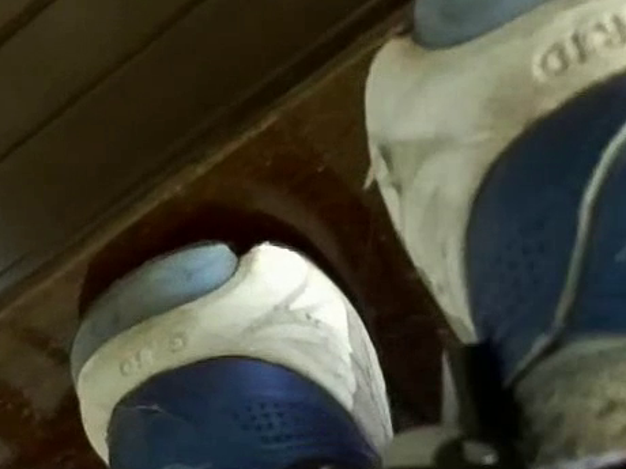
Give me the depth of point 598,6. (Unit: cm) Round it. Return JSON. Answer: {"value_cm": 14}
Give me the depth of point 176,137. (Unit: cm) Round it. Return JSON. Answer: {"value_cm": 31}
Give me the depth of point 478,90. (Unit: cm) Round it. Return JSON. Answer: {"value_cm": 15}
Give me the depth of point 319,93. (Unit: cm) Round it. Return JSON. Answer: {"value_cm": 27}
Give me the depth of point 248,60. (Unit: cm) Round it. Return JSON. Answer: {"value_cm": 32}
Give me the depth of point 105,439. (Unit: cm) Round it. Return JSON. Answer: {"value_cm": 28}
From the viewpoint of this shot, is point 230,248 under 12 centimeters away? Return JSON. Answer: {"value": false}
